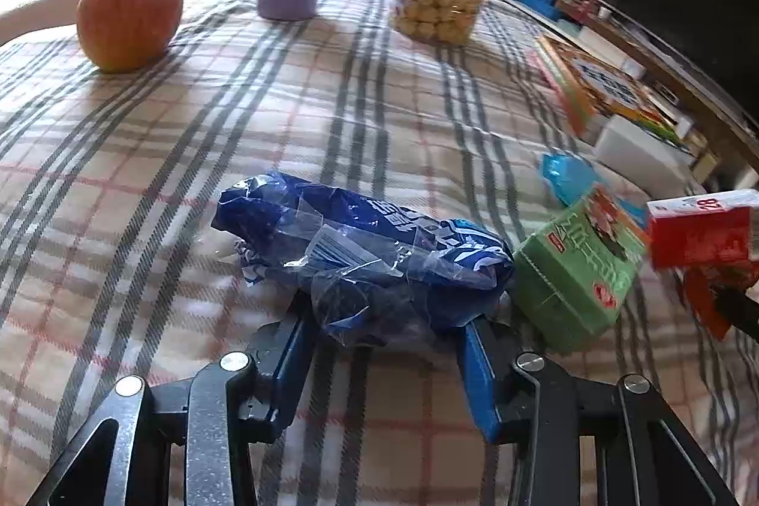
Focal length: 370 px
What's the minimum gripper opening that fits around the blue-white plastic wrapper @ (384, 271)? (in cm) about 4.3 cm
